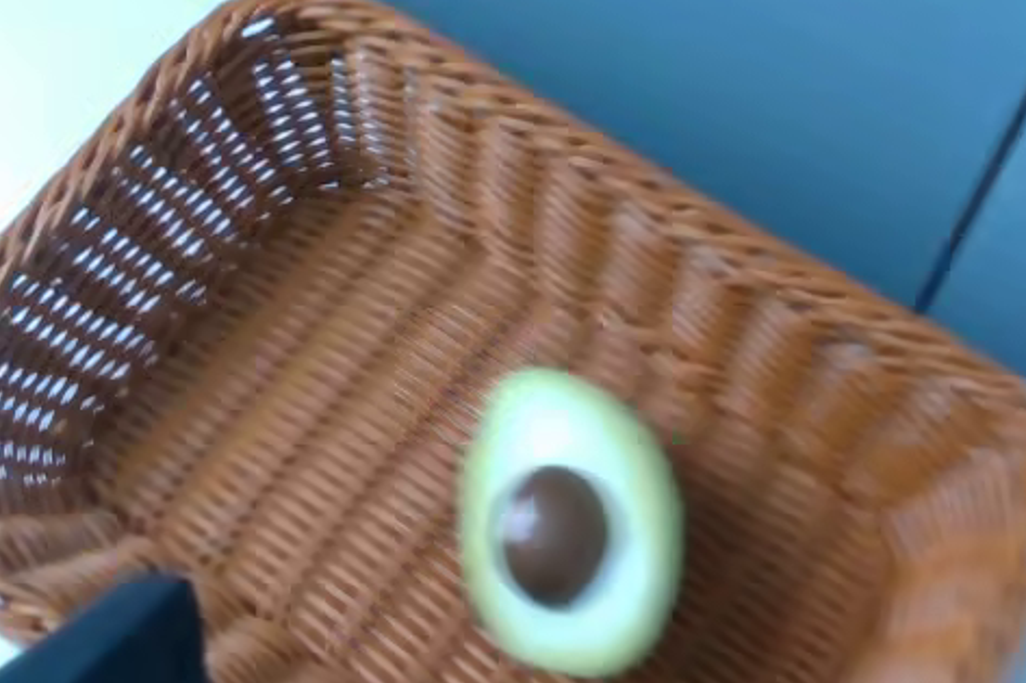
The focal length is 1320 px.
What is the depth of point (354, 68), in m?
0.445
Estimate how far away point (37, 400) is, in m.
0.415
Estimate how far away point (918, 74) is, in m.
0.541
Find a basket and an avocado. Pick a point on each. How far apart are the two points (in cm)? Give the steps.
Basket: pixel (890, 402), depth ≈ 39.4 cm
Avocado: pixel (569, 519), depth ≈ 36.1 cm
Gap across the image ≈ 9.7 cm
Depth gap = 39.4 - 36.1 = 3.3 cm
Total distance = √(gap across the image² + depth gap²) = √(9.7² + 3.3²) = 10.2 cm
